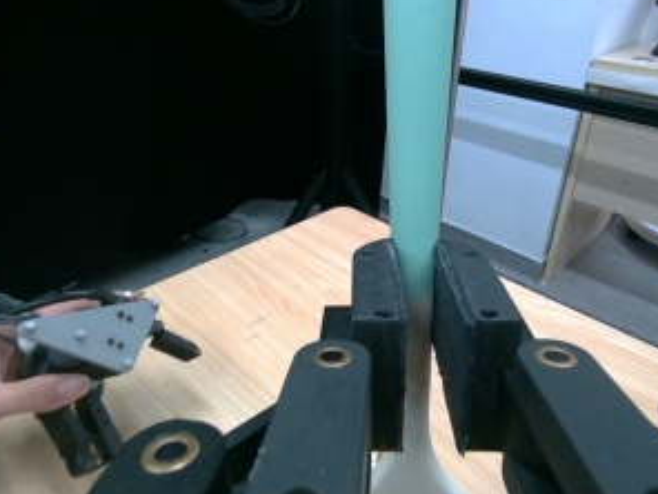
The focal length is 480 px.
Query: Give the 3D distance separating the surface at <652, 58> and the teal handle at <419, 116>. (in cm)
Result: Around 158.9 cm
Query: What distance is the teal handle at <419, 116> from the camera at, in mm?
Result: Around 81 mm
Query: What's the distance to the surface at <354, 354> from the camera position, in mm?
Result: Around 70 mm
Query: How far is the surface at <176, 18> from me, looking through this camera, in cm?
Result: Around 137.1 cm
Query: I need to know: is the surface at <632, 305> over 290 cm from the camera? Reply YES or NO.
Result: NO
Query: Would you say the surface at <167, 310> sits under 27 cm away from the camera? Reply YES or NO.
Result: NO
